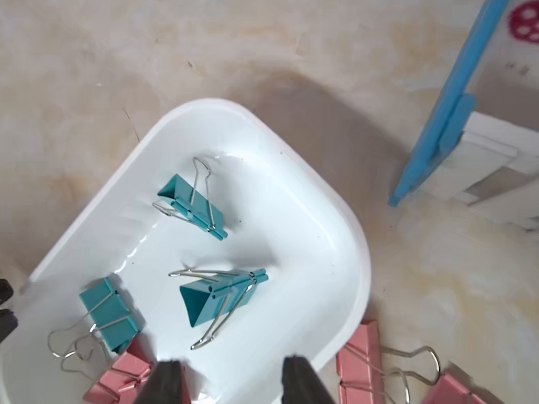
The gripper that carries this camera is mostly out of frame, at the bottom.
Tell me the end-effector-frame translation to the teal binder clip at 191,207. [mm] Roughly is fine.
left: 26, then down: 28, then forward: 146

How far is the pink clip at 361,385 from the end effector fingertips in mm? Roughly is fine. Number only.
149

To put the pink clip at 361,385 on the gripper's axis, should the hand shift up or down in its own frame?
down

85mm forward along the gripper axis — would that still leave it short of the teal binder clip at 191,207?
yes

